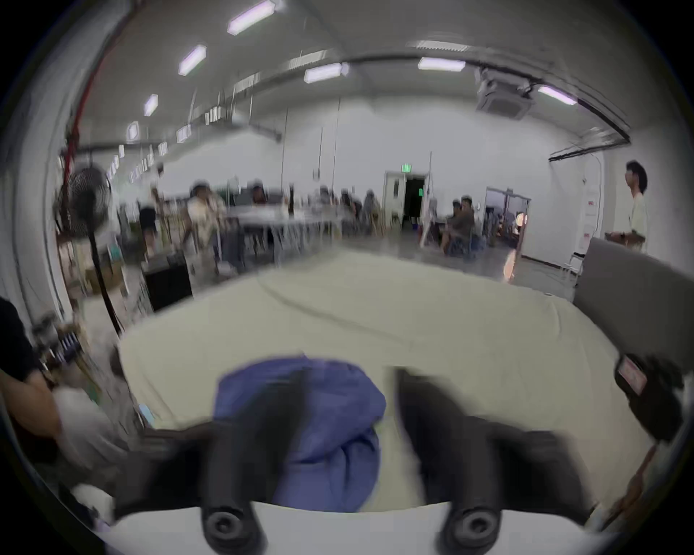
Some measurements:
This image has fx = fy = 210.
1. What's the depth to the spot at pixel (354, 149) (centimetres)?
649.0 cm
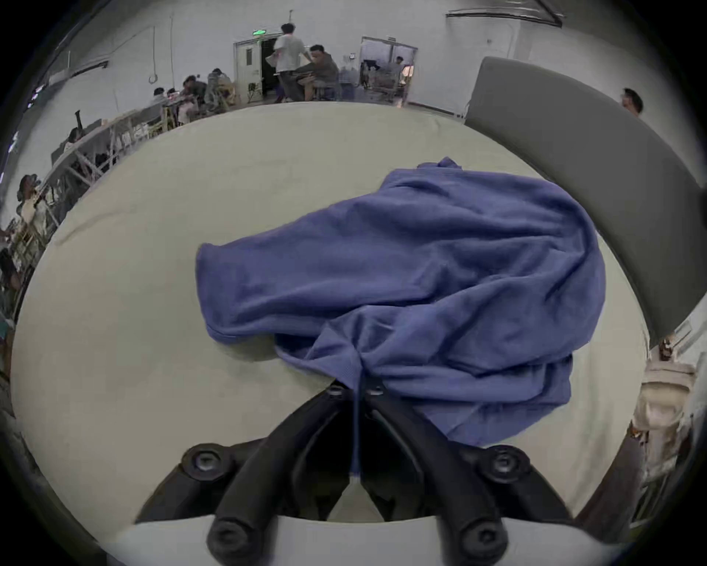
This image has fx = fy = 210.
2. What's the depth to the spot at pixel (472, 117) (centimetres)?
83.1 cm
